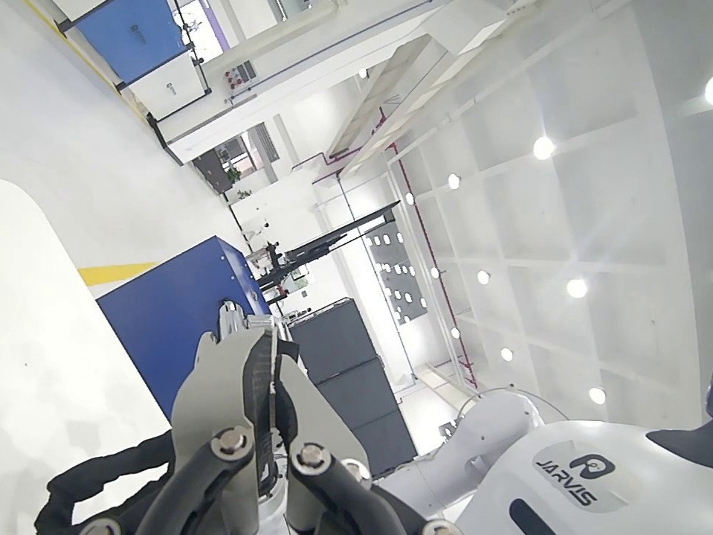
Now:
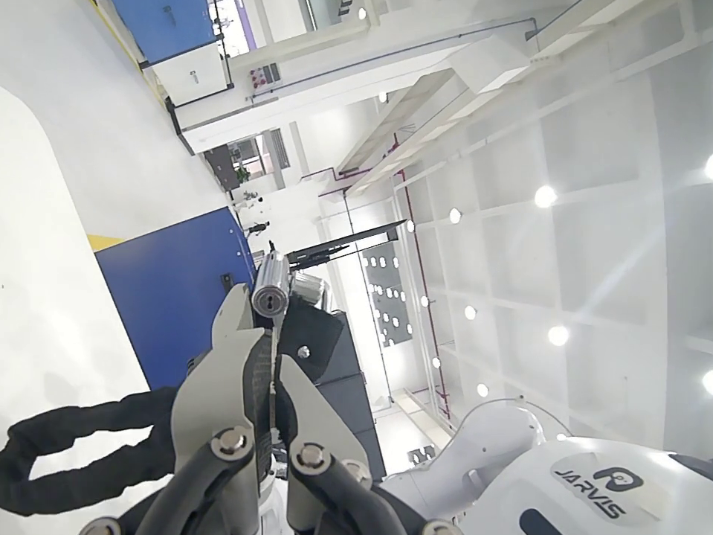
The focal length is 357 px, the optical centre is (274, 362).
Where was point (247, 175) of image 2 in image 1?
[238, 175]
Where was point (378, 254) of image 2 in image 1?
[380, 233]
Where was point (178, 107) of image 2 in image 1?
[160, 121]
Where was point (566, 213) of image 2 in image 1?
[567, 161]
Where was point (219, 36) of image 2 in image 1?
[189, 45]
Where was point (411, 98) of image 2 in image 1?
[391, 70]
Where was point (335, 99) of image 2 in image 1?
[315, 85]
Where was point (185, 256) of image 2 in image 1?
[183, 287]
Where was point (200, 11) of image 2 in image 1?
[166, 22]
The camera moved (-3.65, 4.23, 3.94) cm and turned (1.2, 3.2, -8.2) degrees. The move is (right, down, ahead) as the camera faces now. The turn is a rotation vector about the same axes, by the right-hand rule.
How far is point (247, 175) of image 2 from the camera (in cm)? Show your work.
Same point in image 1: (238, 175)
Lens distortion: small
Without the rotation = (238, 175) rotated by (-1.2, -3.2, 8.2) degrees = (245, 179)
Disparity in y = 179 − 175 = 4 px, too small to triangulate
Depth ≈ 657.1 cm
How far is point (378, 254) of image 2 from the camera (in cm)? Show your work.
Same point in image 1: (380, 233)
Lens distortion: small
Without the rotation = (380, 233) rotated by (-1.2, -3.2, 8.2) degrees = (374, 258)
Disparity in x = 374 − 378 = -4 px, too small to triangulate
Depth ≈ 710.6 cm
